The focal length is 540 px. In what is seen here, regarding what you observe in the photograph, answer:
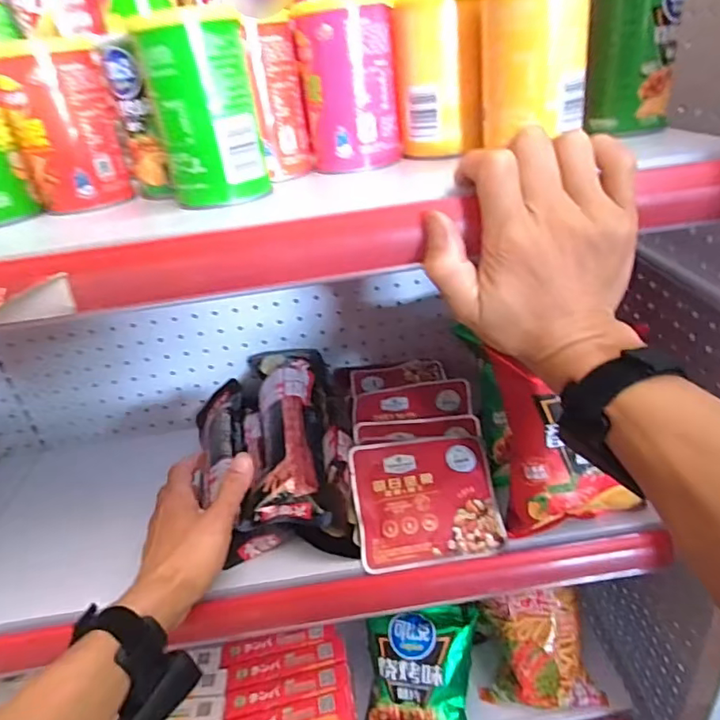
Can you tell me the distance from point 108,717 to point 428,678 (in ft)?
1.299

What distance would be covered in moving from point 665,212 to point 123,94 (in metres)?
0.376

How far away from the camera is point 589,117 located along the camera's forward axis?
41.2 centimetres

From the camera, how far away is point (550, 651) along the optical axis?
0.660 metres

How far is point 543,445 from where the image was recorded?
1.480ft

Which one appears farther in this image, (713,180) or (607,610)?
(607,610)

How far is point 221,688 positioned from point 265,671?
5.6 cm

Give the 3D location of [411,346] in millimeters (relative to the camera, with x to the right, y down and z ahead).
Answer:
(68, -17, 723)

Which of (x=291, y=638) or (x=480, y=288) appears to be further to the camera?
(x=291, y=638)

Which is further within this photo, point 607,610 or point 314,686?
point 607,610

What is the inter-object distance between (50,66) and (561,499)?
20.06 inches

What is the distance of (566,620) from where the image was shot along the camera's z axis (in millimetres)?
669

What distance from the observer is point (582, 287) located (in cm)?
32.0

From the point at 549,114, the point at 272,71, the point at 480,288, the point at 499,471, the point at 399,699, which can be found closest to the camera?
the point at 480,288

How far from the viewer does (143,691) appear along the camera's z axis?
38.2 centimetres

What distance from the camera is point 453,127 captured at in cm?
41.1

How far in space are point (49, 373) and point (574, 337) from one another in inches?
25.37

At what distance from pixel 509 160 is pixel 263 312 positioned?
0.435 meters

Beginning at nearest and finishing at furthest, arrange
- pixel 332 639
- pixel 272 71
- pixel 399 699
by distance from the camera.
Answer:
pixel 272 71, pixel 399 699, pixel 332 639

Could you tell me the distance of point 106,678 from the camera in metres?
0.341

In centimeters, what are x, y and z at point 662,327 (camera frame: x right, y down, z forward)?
(34.1, -3.7, 60.9)

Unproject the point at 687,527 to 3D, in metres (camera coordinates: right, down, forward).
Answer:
(0.150, 0.077, 0.249)

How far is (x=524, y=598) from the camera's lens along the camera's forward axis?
67.4 cm
